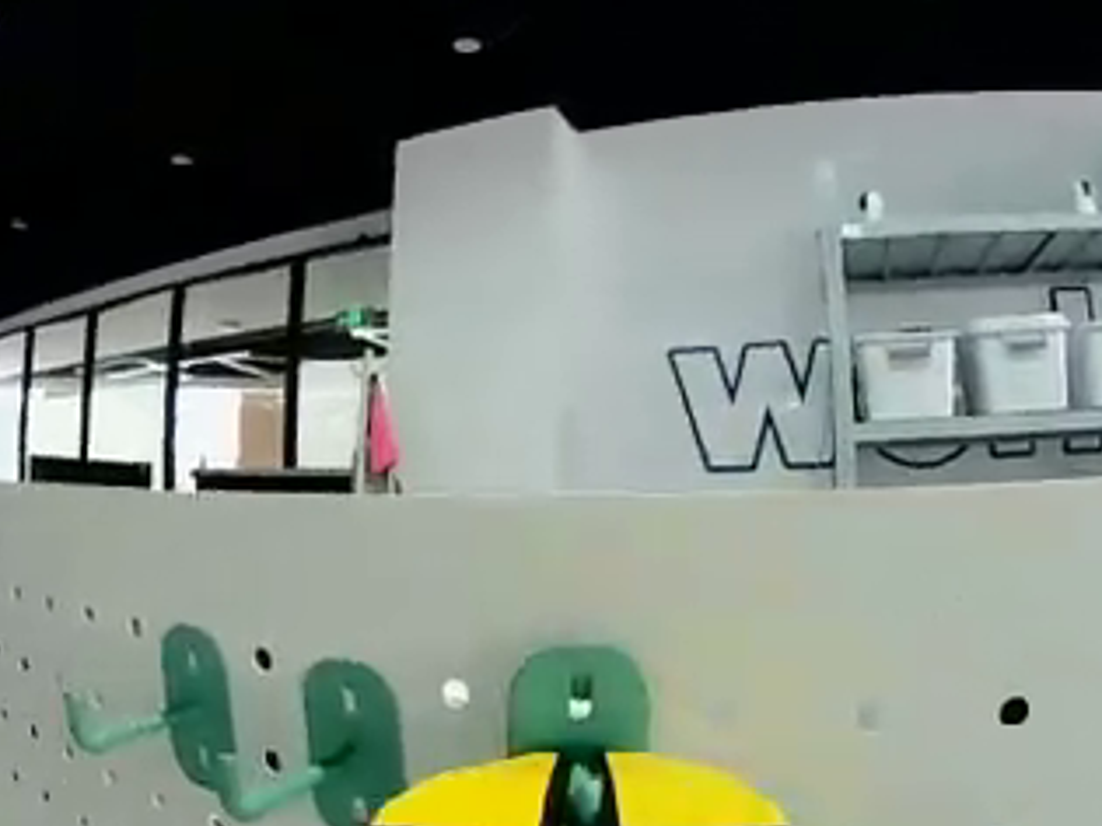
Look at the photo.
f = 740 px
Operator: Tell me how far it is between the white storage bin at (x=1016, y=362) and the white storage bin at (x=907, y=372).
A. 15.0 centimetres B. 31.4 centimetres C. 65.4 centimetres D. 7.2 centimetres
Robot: B
